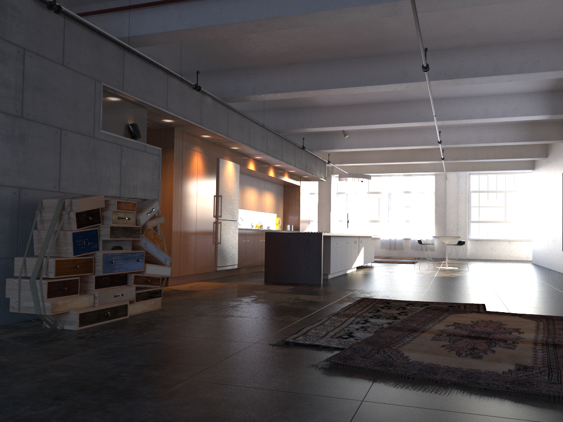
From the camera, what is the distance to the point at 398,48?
792 cm

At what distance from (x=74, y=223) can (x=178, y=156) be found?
401cm

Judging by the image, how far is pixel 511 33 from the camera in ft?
23.9

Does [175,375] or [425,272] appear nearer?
[175,375]

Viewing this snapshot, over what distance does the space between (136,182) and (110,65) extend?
1517 millimetres

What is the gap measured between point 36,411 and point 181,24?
5.05 m

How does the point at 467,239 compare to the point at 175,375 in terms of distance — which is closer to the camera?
the point at 175,375

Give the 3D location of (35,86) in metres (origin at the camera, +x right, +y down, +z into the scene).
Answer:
(-2.74, -1.39, 4.99)

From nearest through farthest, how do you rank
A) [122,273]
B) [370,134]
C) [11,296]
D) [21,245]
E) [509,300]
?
[11,296] → [21,245] → [122,273] → [509,300] → [370,134]

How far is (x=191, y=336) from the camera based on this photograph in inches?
169

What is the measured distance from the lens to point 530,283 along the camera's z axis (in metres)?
9.92

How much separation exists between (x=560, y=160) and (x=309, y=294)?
31.4ft

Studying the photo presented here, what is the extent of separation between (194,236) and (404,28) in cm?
502

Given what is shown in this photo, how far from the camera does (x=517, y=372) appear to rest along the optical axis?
125 inches

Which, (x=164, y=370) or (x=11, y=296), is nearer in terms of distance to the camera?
(x=164, y=370)

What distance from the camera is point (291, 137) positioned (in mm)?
14863

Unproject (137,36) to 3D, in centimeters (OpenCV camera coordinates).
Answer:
(-215, -242, 636)

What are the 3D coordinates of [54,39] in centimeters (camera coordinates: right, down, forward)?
(-266, -195, 523)

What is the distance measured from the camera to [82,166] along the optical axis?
18.4 feet

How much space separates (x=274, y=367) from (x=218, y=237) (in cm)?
670

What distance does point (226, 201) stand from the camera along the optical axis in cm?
1006

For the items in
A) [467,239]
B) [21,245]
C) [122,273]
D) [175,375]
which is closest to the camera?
[175,375]

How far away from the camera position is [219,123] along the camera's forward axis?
29.0 feet
